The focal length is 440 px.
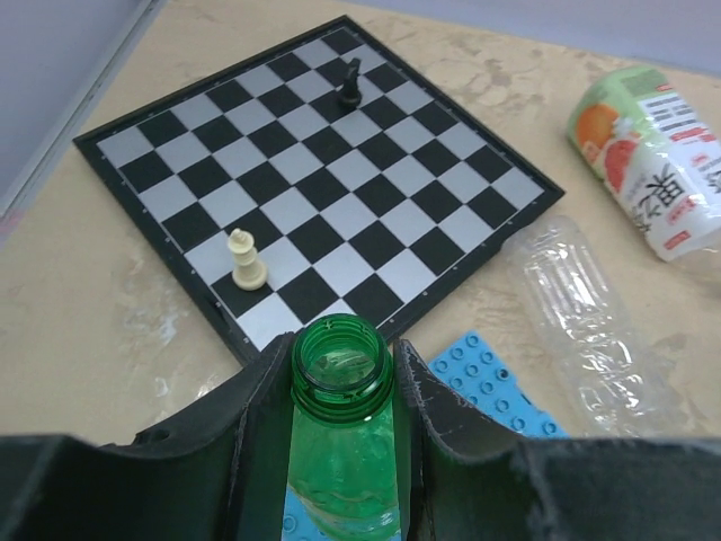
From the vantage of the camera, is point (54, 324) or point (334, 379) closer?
point (334, 379)

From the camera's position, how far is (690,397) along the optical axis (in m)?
0.346

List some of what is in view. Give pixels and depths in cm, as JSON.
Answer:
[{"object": "green bottle", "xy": [340, 452], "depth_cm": 13.6}]

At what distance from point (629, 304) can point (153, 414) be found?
0.391m

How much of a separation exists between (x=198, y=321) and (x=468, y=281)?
221mm

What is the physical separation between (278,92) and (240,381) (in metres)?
0.385

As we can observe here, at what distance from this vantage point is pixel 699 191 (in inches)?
13.75

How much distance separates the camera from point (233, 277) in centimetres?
32.5

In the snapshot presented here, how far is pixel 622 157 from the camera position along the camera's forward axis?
1.284 feet

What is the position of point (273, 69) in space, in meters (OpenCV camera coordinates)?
(-0.095, -0.207, 0.441)

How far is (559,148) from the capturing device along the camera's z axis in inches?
17.94

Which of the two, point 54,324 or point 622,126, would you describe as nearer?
point 54,324

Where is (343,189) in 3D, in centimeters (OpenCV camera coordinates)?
(-2.1, -7.3, 38.0)

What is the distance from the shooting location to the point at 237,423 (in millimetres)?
80

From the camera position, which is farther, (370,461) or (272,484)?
(370,461)

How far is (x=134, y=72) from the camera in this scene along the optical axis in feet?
1.479

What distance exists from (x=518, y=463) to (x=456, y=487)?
0.012 metres

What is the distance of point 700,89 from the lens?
0.522 metres
